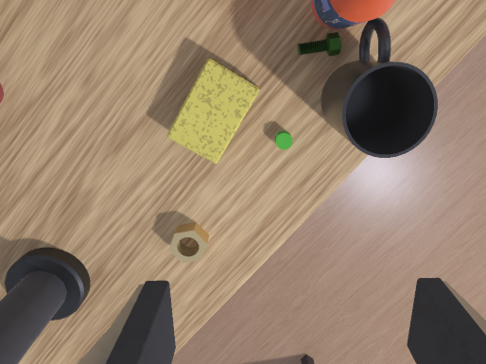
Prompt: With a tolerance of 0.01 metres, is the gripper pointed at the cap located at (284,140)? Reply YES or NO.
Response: NO.

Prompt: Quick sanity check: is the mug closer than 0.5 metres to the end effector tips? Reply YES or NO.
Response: YES.

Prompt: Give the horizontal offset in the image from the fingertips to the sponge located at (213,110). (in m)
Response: 0.054 metres left, roughly.

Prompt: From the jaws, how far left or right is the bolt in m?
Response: 0.054 metres right to line up with the bolt.

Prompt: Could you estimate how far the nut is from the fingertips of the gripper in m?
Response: Distance is 0.325 metres.

